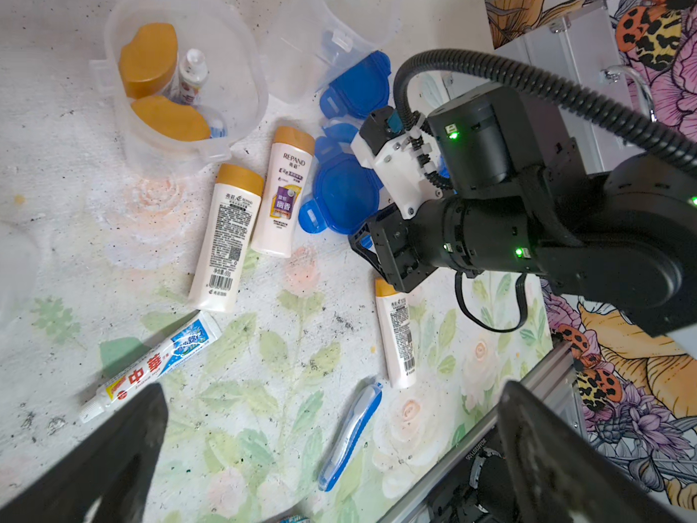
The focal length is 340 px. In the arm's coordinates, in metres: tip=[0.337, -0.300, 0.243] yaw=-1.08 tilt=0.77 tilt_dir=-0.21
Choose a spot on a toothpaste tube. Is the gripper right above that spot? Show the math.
Toothpaste tube: at (198, 333)
Going straight down, the gripper lands at: (198, 303)
Gap right in the picture ≈ 0.003 m
Gap up in the picture ≈ -0.026 m
Picture right, in the arm's axes = (cos(yaw), sin(yaw)) = (cos(-1.08), sin(-1.08)) = (0.471, -0.882)
Picture up, in the arm's axes = (-sin(yaw), cos(yaw)) = (0.882, 0.471)
Move = gap right * picture right + gap up * picture up = 0.003 * (0.471, -0.882) + (-0.026) * (0.882, 0.471) = (-0.022, -0.015) m
Goal = tip + move = (0.337, -0.300) + (-0.022, -0.015) = (0.315, -0.315) m
Length of the move = sqrt((-0.022)^2 + (-0.015)^2) = 0.027 m
Lined up (within 0.02 m)? 0.027 >= 0.02, so no
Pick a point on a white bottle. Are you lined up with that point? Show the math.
White bottle: at (292, 152)
Going straight down, the gripper lands at: (198, 303)
Gap right in the picture ≈ 0.084 m
Gap up in the picture ≈ 0.129 m
Picture right, in the arm's axes = (cos(yaw), sin(yaw)) = (cos(-1.08), sin(-1.08)) = (0.471, -0.882)
Picture up, in the arm's axes = (-sin(yaw), cos(yaw)) = (0.882, 0.471)
Move = gap right * picture right + gap up * picture up = 0.084 * (0.471, -0.882) + 0.129 * (0.882, 0.471) = (0.153, -0.013) m
Goal = tip + move = (0.337, -0.300) + (0.153, -0.013) = (0.490, -0.313) m
Length of the move = sqrt(0.153^2 + (-0.013)^2) = 0.154 m
Lined up (within 0.02 m)? 0.154 >= 0.02, so no
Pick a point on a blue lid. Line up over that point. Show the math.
Blue lid: at (359, 91)
Going straight down, the gripper lands at: (198, 303)
Gap right in the picture ≈ 0.179 m
Gap up in the picture ≈ 0.215 m
Picture right, in the arm's axes = (cos(yaw), sin(yaw)) = (cos(-1.08), sin(-1.08)) = (0.471, -0.882)
Picture up, in the arm's axes = (-sin(yaw), cos(yaw)) = (0.882, 0.471)
Move = gap right * picture right + gap up * picture up = 0.179 * (0.471, -0.882) + 0.215 * (0.882, 0.471) = (0.274, -0.057) m
Goal = tip + move = (0.337, -0.300) + (0.274, -0.057) = (0.611, -0.357) m
Length of the move = sqrt(0.274^2 + (-0.057)^2) = 0.280 m
Lined up to begin with (within 0.02 m)? 0.280 >= 0.02, so no
